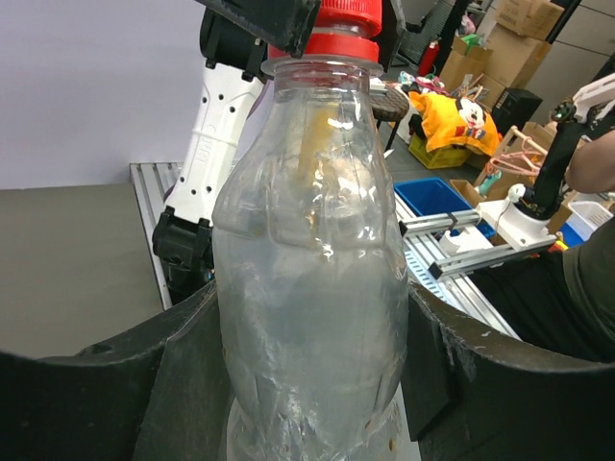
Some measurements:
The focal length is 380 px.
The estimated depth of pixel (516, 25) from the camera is 343.7 cm.
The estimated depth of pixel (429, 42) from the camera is 390.1 cm.
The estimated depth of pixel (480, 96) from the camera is 380.1 cm.
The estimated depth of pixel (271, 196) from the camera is 9.1 cm.
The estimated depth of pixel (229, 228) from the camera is 9.5 cm.
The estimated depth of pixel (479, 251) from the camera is 85.4 cm.
